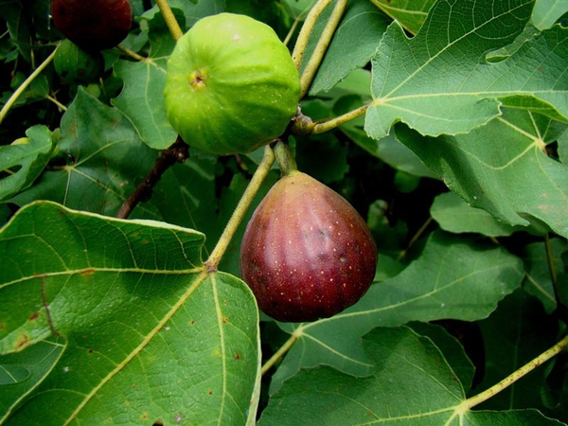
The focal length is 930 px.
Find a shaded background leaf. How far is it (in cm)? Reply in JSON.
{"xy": [407, 300], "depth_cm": 38.0}
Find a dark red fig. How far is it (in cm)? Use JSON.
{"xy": [307, 252], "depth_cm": 29.4}
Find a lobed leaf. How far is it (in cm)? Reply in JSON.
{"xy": [386, 392], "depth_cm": 32.8}
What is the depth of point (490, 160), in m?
0.327
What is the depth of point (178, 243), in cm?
29.9
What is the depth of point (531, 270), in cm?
39.1
